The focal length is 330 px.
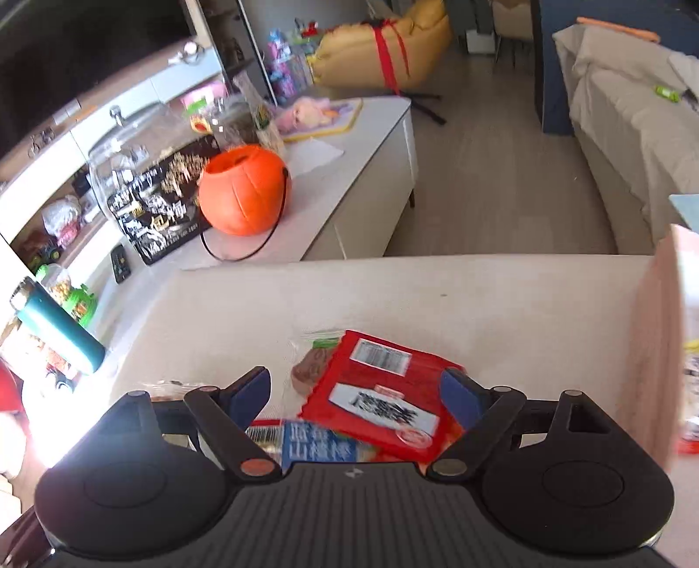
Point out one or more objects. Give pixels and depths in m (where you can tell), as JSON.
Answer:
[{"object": "teal bottle", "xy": [57, 326]}, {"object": "pink box", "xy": [660, 345]}, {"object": "orange pumpkin bucket", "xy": [243, 197], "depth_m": 0.431}, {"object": "sofa", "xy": [629, 131]}, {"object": "black snack bag", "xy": [162, 199], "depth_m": 0.499}, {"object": "blue-labelled packet", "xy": [319, 444], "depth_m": 0.140}]

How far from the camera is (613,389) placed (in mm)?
138

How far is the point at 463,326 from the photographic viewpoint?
0.19m

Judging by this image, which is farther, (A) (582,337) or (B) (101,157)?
(B) (101,157)

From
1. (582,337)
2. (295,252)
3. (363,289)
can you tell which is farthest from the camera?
(295,252)

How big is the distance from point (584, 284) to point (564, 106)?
1611 millimetres

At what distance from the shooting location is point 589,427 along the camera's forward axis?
6.5 cm

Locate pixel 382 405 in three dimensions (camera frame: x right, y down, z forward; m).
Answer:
(0.013, 0.054, 0.152)

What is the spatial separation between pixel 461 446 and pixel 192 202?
1.974 feet

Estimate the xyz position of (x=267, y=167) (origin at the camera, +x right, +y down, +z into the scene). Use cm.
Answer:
(-12.7, -18.7, 44.1)

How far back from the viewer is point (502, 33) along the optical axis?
1.83 meters

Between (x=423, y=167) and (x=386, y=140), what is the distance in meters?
0.67

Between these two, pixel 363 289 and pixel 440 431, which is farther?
pixel 363 289

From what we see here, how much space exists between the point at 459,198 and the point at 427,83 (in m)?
1.63

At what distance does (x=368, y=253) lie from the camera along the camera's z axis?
69.2cm

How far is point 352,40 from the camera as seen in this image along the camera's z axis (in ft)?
3.76

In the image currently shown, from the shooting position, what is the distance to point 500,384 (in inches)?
6.41

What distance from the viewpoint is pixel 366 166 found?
0.60 meters
